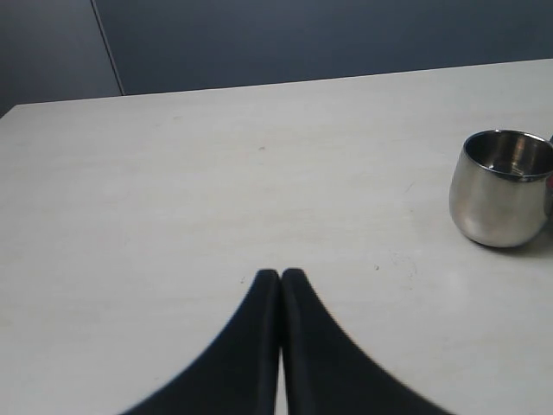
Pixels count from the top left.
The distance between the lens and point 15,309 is 35.8 centimeters.
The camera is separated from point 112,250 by 40.8 centimeters.
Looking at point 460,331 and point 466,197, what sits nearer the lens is point 460,331.
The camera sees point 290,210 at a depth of 43.5 centimeters.
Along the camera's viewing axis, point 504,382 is 27.2 centimeters out.
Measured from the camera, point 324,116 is 60.2 centimeters away.
